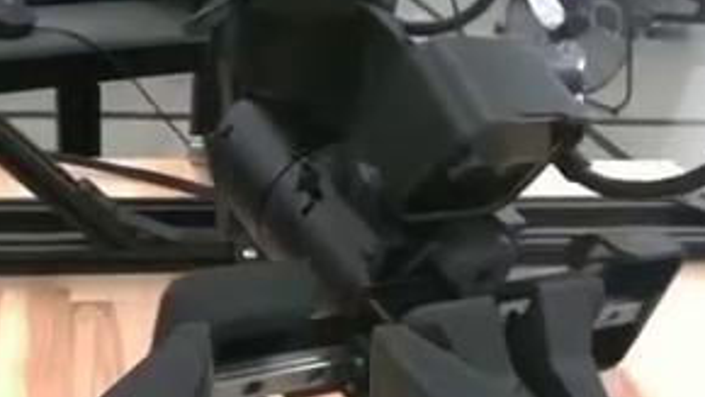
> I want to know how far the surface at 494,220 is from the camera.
approx. 25 cm
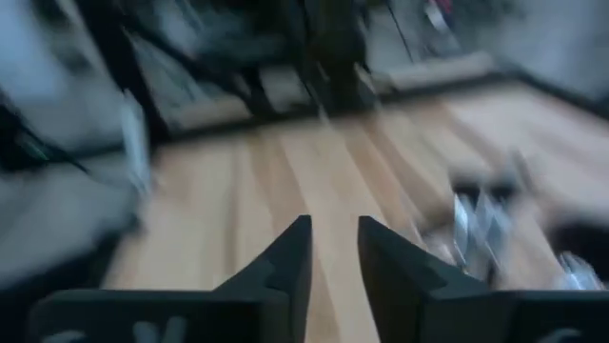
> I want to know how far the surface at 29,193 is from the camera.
approx. 48 cm
